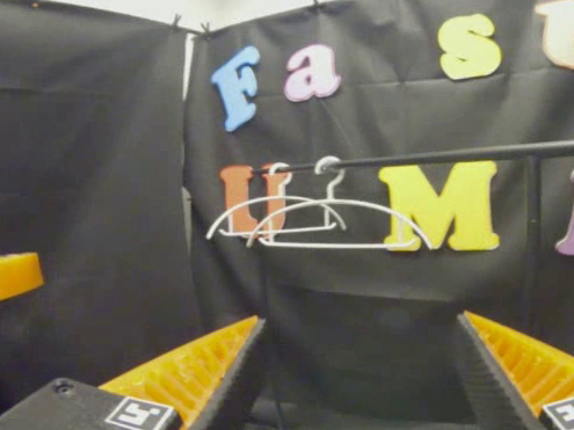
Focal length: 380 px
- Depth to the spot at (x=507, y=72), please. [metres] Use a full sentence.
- In this image, the depth of the spot at (x=507, y=72) is roughly 0.898 metres.
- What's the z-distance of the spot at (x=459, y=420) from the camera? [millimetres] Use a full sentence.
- The distance from the camera to the spot at (x=459, y=420) is 1000 millimetres.
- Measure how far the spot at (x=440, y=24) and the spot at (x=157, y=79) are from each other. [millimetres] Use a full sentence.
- The spot at (x=440, y=24) and the spot at (x=157, y=79) sit about 1160 millimetres from each other.
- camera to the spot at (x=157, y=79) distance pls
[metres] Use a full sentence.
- The distance between the lens and the spot at (x=157, y=79) is 1.452 metres.
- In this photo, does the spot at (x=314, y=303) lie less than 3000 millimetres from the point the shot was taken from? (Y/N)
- Y
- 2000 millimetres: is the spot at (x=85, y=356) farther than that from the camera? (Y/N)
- N
